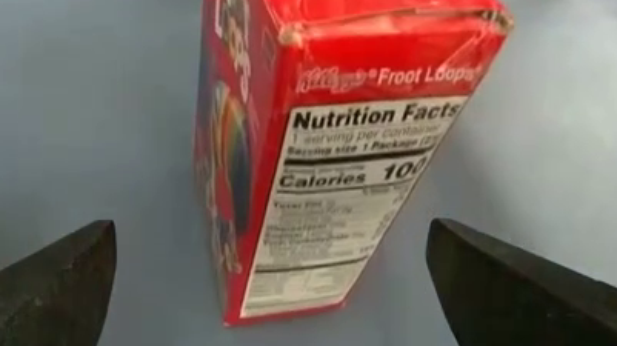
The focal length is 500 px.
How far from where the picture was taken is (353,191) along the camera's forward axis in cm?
11.3

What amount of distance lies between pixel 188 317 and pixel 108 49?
0.481 ft

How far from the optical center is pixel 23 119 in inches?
8.03

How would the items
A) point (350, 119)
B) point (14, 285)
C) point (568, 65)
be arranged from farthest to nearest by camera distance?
point (568, 65) > point (350, 119) > point (14, 285)

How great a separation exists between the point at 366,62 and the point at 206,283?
121mm

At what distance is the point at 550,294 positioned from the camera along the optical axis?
0.078 metres

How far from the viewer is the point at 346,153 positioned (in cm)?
10.1

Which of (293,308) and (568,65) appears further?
(568,65)

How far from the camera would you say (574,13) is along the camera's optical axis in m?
0.358

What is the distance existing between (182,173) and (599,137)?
0.705 ft

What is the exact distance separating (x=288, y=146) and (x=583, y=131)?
23.6cm

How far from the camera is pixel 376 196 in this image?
11.7cm

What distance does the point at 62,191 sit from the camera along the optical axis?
0.187 meters

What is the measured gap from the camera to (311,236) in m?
0.126

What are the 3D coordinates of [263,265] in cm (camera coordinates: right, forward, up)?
(-1.2, 13.4, -2.5)

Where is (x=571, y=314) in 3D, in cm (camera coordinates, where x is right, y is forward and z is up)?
(3.5, 7.4, -1.9)

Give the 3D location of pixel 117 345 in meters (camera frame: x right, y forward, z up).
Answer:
(-0.063, 0.159, -0.057)

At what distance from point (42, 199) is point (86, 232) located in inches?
4.26

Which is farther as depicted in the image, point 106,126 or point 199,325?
point 106,126

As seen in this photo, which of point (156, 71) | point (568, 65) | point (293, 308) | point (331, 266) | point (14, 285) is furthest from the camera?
point (568, 65)

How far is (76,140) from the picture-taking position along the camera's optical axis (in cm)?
20.4

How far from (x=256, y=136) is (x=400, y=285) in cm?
11.9

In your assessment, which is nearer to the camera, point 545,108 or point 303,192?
point 303,192
